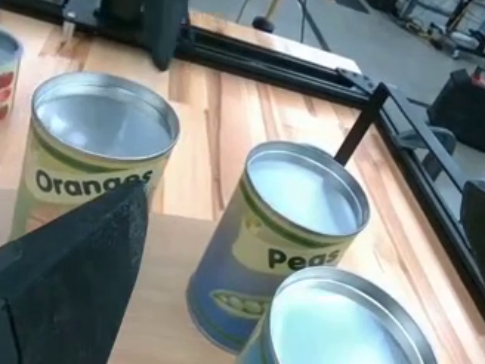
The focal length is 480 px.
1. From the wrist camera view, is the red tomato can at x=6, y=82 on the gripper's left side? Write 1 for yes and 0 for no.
1
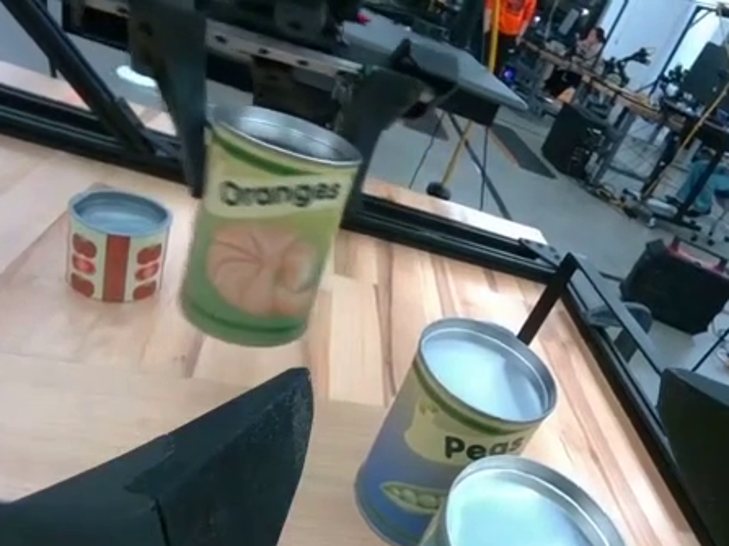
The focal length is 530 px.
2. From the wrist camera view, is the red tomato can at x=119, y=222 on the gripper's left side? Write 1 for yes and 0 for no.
1
